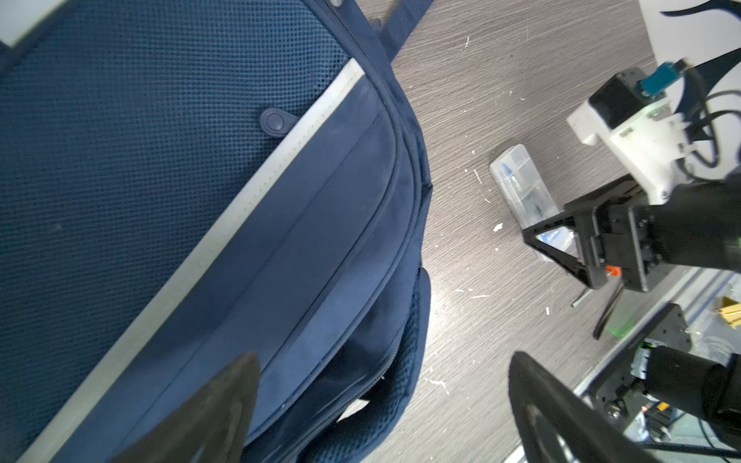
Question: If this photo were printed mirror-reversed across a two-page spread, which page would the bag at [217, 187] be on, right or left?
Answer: Right

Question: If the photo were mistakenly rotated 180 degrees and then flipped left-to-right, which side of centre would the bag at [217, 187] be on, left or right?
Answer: Left

